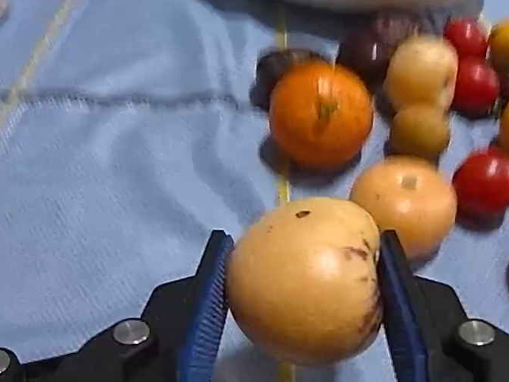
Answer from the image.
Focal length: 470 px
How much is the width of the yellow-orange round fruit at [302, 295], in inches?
I'd put it at 1.3 in.
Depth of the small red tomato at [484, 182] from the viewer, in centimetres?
19.1 cm or so.
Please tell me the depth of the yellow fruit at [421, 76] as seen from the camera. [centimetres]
I'd estimate 22.4 cm.
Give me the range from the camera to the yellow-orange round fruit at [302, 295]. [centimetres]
Somewhere near 9.3 cm.
